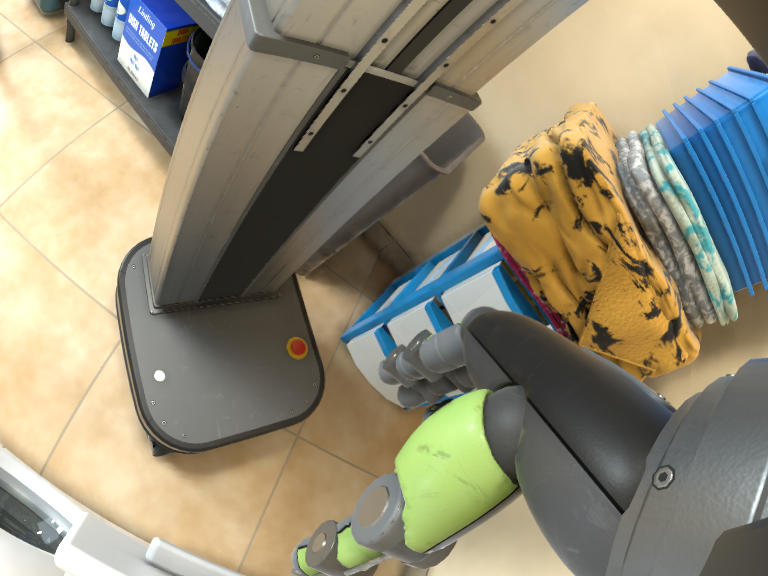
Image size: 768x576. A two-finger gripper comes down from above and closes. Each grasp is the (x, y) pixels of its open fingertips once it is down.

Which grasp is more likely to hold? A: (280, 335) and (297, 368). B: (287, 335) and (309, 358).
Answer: B

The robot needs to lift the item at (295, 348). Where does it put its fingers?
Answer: [[291, 335], [305, 359]]

